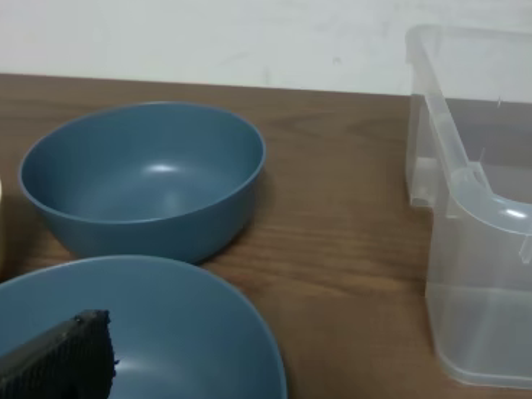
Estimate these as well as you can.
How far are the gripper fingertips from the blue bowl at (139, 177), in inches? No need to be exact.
About 14 inches from the blue bowl at (139, 177).
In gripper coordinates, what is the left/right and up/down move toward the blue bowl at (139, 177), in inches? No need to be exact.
It's 6 inches left and 5 inches down in the gripper's frame.
